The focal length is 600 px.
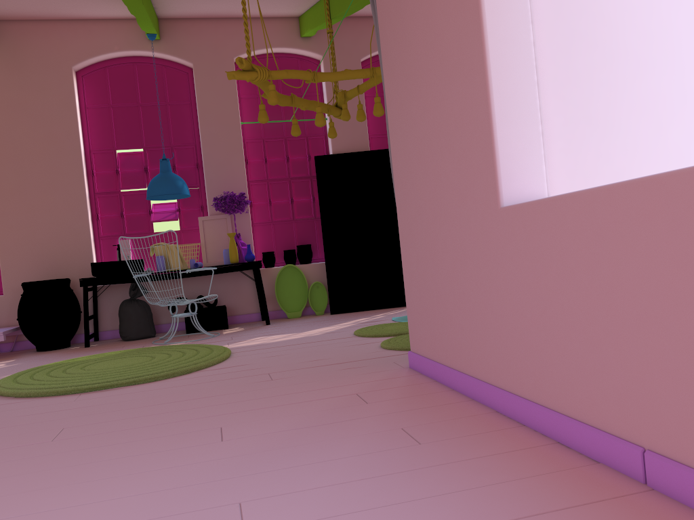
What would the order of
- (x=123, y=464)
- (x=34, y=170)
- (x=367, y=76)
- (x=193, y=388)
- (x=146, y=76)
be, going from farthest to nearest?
(x=146, y=76) > (x=34, y=170) > (x=367, y=76) > (x=193, y=388) > (x=123, y=464)

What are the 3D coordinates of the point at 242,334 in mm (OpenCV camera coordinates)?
(-1194, 767, 6851)

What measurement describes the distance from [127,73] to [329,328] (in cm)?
449

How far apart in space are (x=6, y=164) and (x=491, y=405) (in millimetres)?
7073

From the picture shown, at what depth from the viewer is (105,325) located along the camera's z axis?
25.5 ft

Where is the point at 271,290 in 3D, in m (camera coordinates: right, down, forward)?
(-1.04, 0.33, 8.25)

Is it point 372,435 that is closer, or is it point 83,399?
point 372,435

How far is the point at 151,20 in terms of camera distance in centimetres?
620

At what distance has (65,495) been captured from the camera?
2.25 metres

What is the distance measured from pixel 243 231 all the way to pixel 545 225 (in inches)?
248

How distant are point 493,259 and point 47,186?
6.72 m

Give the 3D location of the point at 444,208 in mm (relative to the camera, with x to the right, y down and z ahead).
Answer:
(514, -309, 3155)

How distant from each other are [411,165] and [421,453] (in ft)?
6.04

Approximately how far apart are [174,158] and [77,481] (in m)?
6.35

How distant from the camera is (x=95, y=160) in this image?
7944 mm

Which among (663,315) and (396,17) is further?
(396,17)

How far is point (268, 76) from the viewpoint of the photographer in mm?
5169

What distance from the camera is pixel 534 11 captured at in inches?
106

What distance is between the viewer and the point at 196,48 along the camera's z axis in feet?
26.3

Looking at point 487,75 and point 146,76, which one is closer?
point 487,75

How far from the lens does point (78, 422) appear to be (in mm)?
3387

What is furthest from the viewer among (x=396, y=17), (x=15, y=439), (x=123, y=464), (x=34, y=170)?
(x=34, y=170)

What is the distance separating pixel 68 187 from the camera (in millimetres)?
7673
